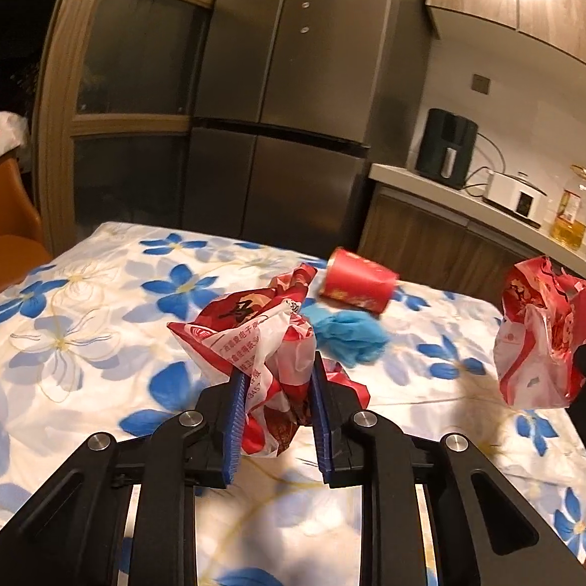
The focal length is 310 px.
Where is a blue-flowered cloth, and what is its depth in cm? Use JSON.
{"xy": [72, 353], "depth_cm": 20.5}
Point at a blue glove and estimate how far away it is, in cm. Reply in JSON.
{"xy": [352, 335], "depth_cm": 26.6}
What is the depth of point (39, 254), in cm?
69.5
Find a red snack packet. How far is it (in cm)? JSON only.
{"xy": [530, 324], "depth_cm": 17.7}
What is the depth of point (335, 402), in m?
0.09
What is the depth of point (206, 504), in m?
0.14
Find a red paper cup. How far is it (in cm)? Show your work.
Pixel: (357, 282)
Edge pixels: (326, 269), (391, 295)
Span in the image = √((391 - 326)² + (295 - 269)²) = 70 px
Actual span ≈ 8.2 cm
Distance = focal length × actual span / span in the image = 310 × 8.2 / 70 = 36.3 cm
